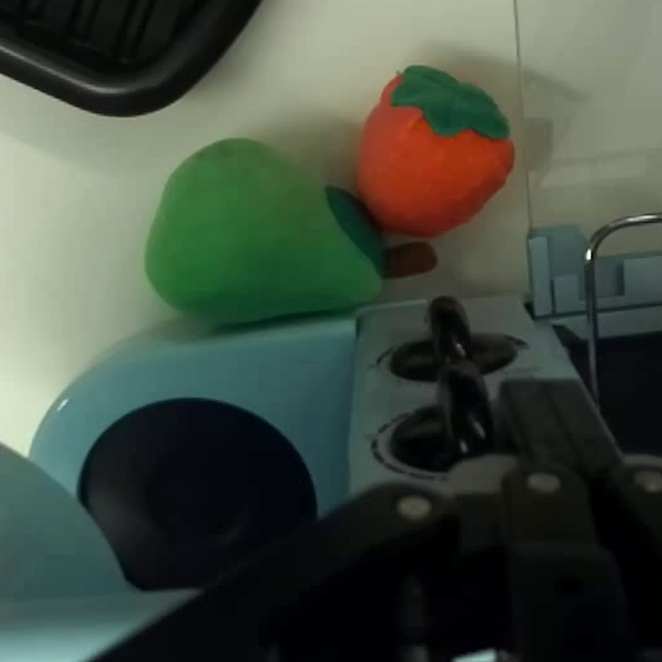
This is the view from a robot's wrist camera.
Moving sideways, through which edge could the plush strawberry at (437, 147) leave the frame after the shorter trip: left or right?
right
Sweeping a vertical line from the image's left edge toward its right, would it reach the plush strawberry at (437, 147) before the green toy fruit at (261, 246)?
no
